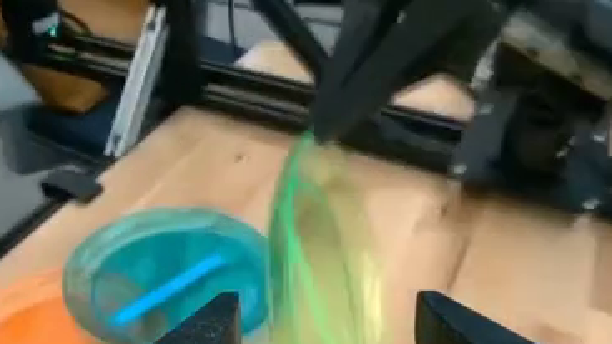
In this image, pixel (117, 77) is behind pixel (368, 191) by roughly 136 mm.
The vector from pixel (298, 127) to pixel (409, 298) has a length of 226 mm.
Pixel (117, 44) and pixel (368, 191) are 379 mm apart.
Measured from the camera, the closer of pixel (611, 281) and pixel (117, 44) is pixel (611, 281).
The distance from the camera to pixel (409, 298) is 390 mm.
Pixel (298, 127) is at a depth of 549 mm.
